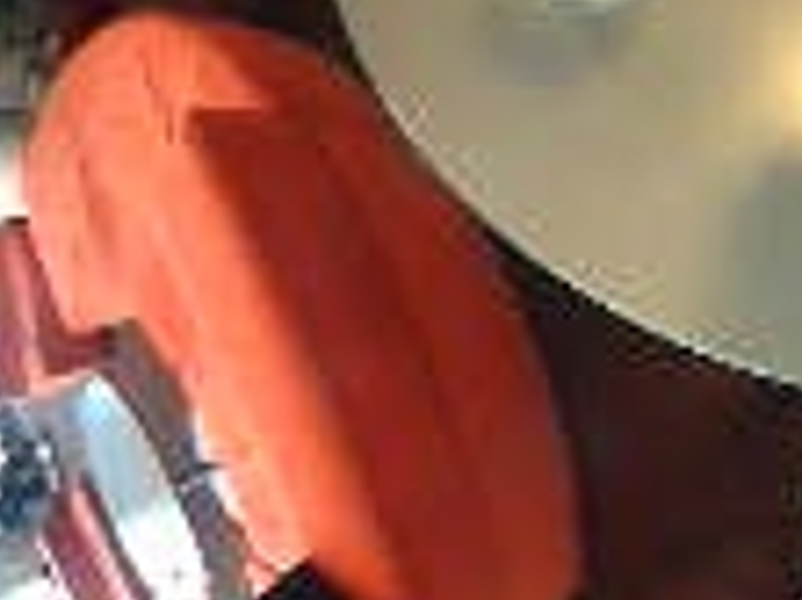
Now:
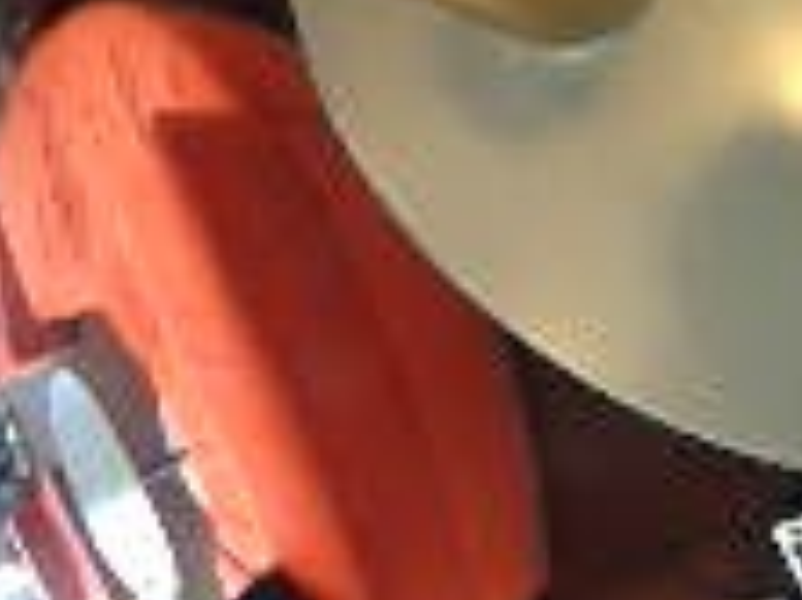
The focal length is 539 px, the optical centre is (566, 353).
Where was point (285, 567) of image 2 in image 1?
[315, 560]
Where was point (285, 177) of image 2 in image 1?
[319, 174]
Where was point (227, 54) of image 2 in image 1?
[261, 59]
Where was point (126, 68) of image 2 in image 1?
[159, 74]
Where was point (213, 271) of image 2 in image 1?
[249, 261]
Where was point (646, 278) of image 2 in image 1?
[689, 215]
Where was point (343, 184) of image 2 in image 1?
[375, 183]
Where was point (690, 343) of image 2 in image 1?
[735, 278]
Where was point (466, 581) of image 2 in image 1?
[501, 578]
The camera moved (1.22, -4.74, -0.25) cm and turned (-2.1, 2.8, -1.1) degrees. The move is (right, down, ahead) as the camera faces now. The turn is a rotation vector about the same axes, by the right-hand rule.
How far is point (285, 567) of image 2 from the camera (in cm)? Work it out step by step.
Same point in image 1: (315, 560)
Lens distortion: too large to triangulate
Depth by eye ≈ 76.1 cm
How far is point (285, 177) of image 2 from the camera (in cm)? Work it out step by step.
Same point in image 1: (319, 174)
Lens distortion: too large to triangulate
Depth by eye ≈ 80.4 cm
